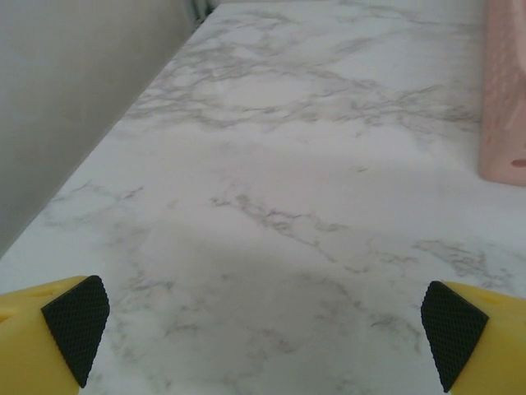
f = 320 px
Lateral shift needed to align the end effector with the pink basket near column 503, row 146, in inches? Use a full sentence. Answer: To be in line with the pink basket near column 503, row 146, the fingertips should slide 5.3 in to the right.
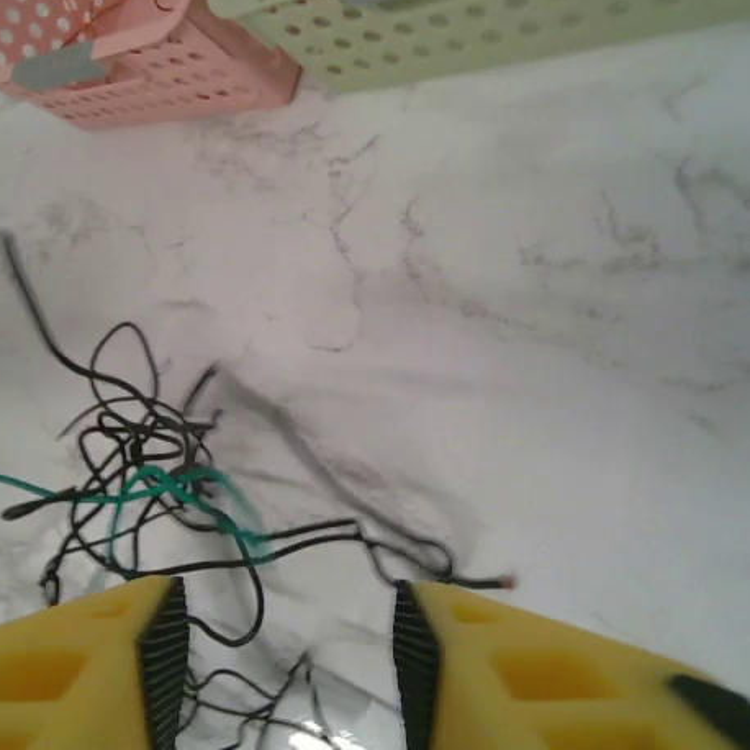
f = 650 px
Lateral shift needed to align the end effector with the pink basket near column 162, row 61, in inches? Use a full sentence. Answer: To be in line with the pink basket near column 162, row 61, the fingertips should slide 2.5 in to the left.
